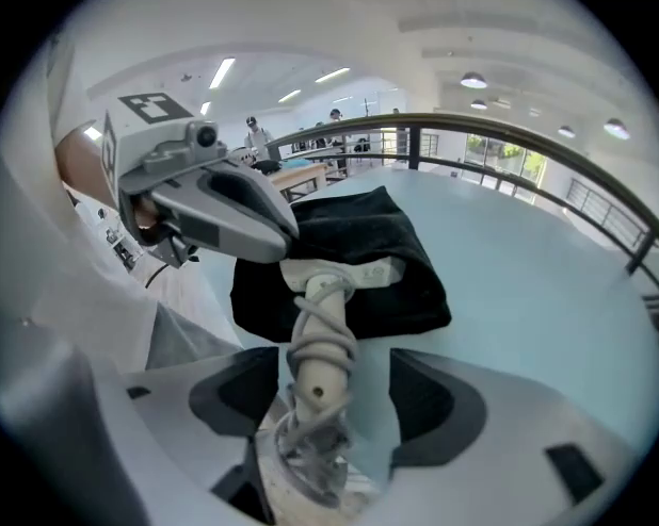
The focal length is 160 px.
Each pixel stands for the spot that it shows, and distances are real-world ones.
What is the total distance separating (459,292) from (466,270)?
4.8 cm

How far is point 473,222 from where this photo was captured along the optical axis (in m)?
0.277

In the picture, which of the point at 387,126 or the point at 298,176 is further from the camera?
the point at 298,176

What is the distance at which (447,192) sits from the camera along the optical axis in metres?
0.403

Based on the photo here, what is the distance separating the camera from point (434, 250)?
0.227m

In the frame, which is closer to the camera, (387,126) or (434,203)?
(434,203)

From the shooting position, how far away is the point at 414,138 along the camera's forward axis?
0.669 meters

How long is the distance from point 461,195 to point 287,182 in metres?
0.884

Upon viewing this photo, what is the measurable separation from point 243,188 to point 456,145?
825.1cm

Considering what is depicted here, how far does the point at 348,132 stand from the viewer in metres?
0.930

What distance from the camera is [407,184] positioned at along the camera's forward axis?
465 millimetres

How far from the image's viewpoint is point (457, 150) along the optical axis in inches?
185.41

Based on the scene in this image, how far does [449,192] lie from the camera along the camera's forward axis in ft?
1.323

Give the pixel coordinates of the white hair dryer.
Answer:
(319, 333)

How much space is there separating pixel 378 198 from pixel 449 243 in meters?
0.178

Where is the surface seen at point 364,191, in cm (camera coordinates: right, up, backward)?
(10.4, 21.8, -46.0)

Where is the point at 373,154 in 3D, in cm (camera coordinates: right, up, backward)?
(28.4, 70.8, -92.5)
